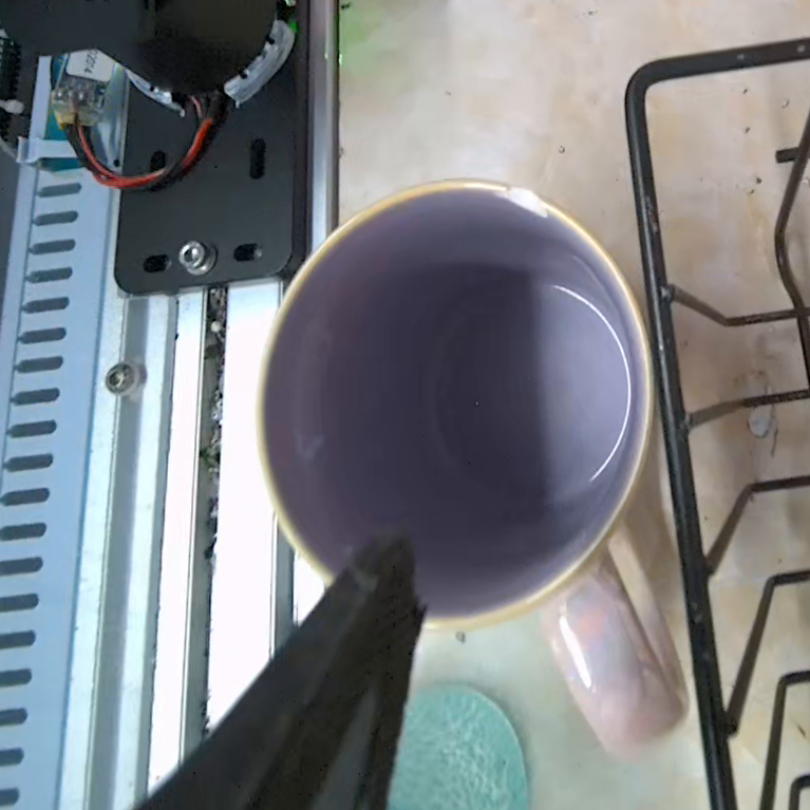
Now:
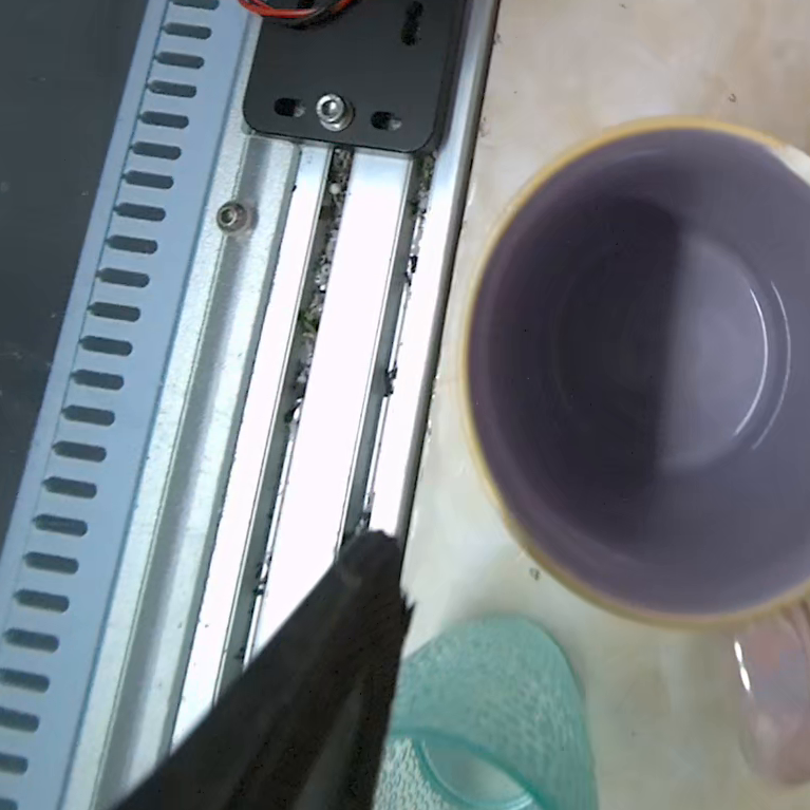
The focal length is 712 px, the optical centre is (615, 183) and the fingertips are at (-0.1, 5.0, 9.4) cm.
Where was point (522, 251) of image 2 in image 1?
[341, 338]
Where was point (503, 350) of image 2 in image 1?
[365, 435]
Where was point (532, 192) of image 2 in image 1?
[308, 283]
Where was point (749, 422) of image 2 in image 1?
[624, 436]
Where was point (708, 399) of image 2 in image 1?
[584, 426]
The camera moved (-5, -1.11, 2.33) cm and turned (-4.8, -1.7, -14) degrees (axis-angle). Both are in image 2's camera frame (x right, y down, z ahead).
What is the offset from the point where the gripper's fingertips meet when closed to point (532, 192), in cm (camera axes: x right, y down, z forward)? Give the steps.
Match in image 1: (308, 283)
Lens distortion: small
Corrected for the turn = (308, 283) rotated by (4.8, 1.7, 14) degrees = (326, 149)
Parallax in x = 326 - 532 = -206 px
Pixels from centre = 326 - 615 = -289 px
Depth = (focal length * move right - pixels from centre * move ahead) / parallax = (712 * (-5) - (-289) * 2.33) / (-206) = (-3560 - (-673.37)) / (-206) = -2886.63 / (-206) = 14.0 cm
Right of the camera = (x - centre x) * depth / focal length = (532 - 615) * 14.0 / 712 = -1.6 cm
Down from the camera = (y - centre y) * depth / focal length = (192 - 183) * 14.0 / 712 = 0.2 cm
From the fingertips = (right, down, depth) - fingertips = (-1.6, 0.2, 14.0) - (-0.1, 5.0, 9.4) = (-1.5, -4.8, 4.6) cm
Between the fingers? no
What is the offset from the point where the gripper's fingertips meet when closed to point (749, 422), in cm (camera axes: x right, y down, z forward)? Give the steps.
Match in image 1: (624, 436)
Lens distortion: small
Corrected for the turn = (624, 436) rotated by (4.8, 1.7, 14) degrees = (592, 368)
Parallax in x = 592 - 749 = -157 px
Pixels from centre = 592 - 615 = -23 px
Depth = (focal length * move right - pixels from centre * move ahead) / parallax = (712 * (-5) - (-23) * 2.33) / (-157) = (-3560 - (-53.59)) / (-157) = -3506.41 / (-157) = 22.3 cm
Right of the camera: about 4.2 cm
Down from the camera: about 7.1 cm
From the fingertips = (right, down, depth) - fingertips = (4.2, 7.1, 22.3) - (-0.1, 5.0, 9.4) = (4.3, 2.1, 12.9) cm
Between the fingers? no
